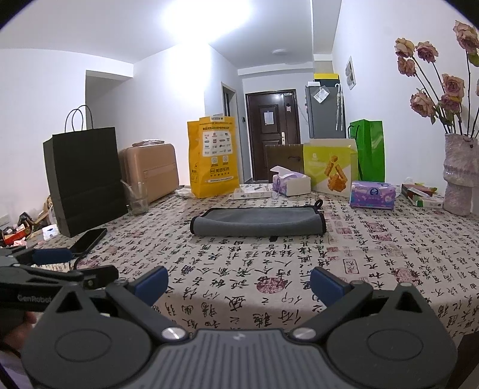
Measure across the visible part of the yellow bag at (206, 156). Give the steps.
Actual size ≈ 19.0 cm
Edges: (189, 158), (236, 155)
Apparent size = sqrt((236 - 189)^2 + (158 - 155)^2) = 47 px
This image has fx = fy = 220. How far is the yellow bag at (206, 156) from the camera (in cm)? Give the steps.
Distance from the camera = focal length * actual size / apparent size = 220 * 19.0 / 47 = 88.9 cm
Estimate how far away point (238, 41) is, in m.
2.894
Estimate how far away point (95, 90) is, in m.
3.236
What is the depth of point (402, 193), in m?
0.679
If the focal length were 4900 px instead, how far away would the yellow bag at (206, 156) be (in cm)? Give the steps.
Distance from the camera = focal length * actual size / apparent size = 4900 * 19.0 / 47 = 1980.9 cm
